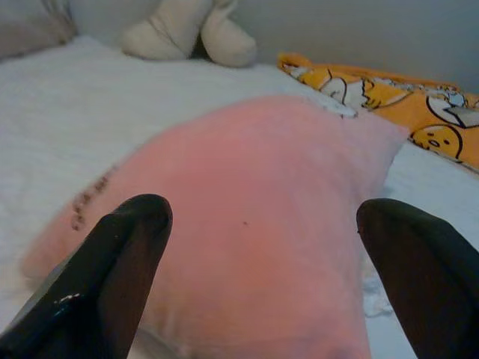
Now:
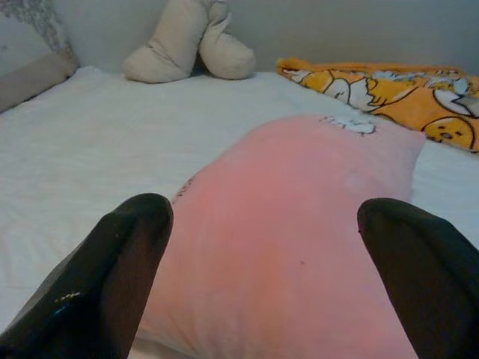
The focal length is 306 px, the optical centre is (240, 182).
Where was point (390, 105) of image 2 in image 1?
[383, 109]
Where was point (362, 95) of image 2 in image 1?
[357, 96]
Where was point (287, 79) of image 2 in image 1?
[286, 74]
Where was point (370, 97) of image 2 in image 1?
[365, 99]
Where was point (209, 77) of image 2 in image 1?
[208, 61]
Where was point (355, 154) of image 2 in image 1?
[330, 131]
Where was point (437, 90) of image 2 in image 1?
[431, 98]
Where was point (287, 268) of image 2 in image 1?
[231, 224]
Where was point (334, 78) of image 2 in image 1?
[332, 76]
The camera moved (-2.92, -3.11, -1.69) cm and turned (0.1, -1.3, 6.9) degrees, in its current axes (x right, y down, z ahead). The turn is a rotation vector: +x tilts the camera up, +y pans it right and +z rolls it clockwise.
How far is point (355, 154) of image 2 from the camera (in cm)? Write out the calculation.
Match in image 1: (330, 131)
Lens distortion: small
Corrected for the turn = (330, 131) rotated by (-0.1, 1.3, -6.9) degrees = (331, 120)
Shift in y = 120 - 154 = -34 px
Pixels from centre = 120 - 182 = -62 px
Depth = (focal length * move down - pixels from centre * move ahead) / shift = (306 * (-3.11) - (-62) * (-1.69)) / (-34) = (-951.66 - 104.78) / (-34) = -1056.44 / (-34) = 31.1 cm
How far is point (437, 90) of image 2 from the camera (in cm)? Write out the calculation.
Match in image 1: (431, 98)
Lens distortion: small
Corrected for the turn = (431, 98) rotated by (-0.1, 1.3, -6.9) degrees = (429, 74)
Shift in y = 74 - 90 = -16 px
Pixels from centre = 74 - 182 = -108 px
Depth = (focal length * move down - pixels from centre * move ahead) / shift = (306 * (-3.11) - (-108) * (-1.69)) / (-16) = (-951.66 - 182.52) / (-16) = -1134.18 / (-16) = 70.9 cm
